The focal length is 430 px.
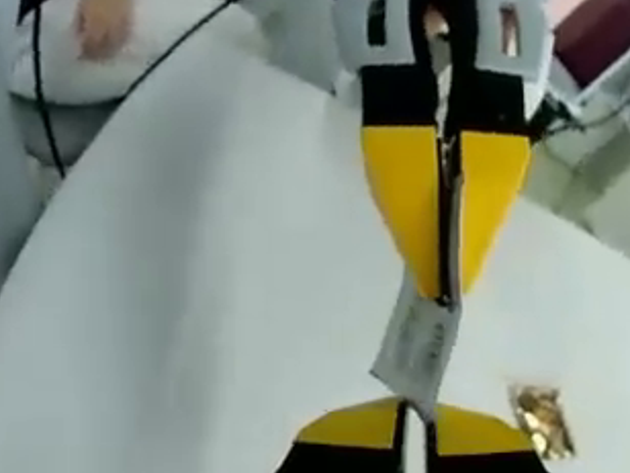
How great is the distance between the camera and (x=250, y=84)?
39.2 centimetres

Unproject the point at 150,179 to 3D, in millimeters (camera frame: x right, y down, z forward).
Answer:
(-110, -35, 269)

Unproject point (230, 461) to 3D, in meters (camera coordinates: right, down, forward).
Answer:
(-0.045, 0.105, 0.183)

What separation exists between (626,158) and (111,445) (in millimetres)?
3222

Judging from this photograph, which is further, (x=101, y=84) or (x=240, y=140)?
(x=101, y=84)

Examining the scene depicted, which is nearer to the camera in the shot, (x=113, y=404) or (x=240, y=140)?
(x=113, y=404)

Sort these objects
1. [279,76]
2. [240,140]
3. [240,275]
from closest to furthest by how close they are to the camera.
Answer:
[240,275] → [240,140] → [279,76]

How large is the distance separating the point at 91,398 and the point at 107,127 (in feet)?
0.603

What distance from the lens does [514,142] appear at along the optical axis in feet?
0.365

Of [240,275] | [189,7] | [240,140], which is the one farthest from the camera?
[189,7]

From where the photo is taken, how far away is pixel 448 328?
0.339 ft

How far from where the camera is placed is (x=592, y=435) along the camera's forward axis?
0.289 metres

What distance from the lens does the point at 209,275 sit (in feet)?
0.811

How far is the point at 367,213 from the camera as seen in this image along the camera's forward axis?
35.1 cm

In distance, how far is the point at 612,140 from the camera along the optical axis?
2667 mm

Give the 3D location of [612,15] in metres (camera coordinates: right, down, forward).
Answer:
(0.401, -0.312, 0.440)

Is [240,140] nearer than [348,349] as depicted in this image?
No

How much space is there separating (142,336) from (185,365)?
2.6 cm

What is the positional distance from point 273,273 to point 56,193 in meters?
0.146

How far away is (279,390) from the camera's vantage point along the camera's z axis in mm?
220

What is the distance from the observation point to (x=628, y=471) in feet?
0.898

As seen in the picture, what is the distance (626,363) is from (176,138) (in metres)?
0.511

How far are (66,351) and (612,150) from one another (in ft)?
11.302
